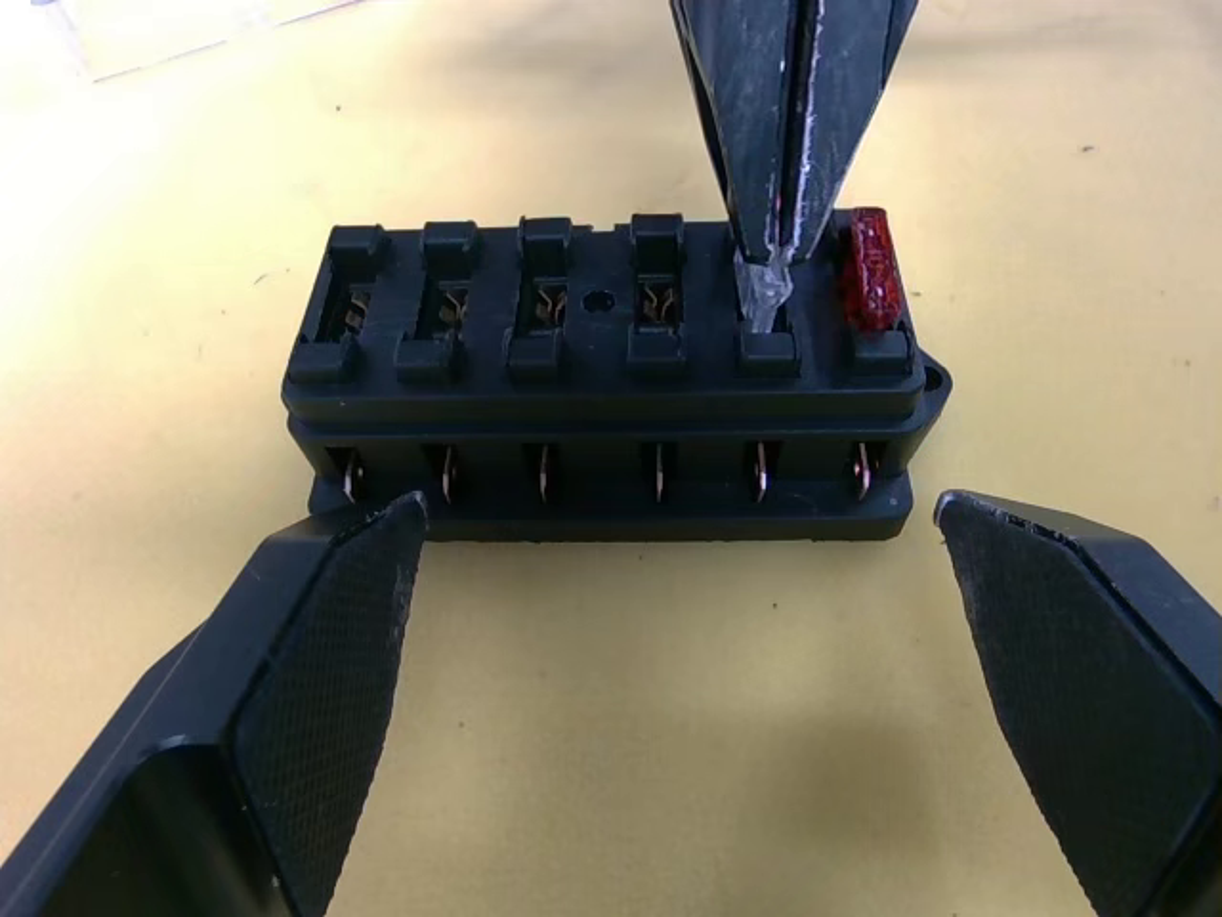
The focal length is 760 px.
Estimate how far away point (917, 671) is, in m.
0.105
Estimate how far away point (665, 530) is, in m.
0.116
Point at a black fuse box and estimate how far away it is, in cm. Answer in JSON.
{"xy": [566, 381], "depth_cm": 10.5}
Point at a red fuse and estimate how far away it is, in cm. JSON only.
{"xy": [871, 277], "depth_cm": 10.3}
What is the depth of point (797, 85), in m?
0.083
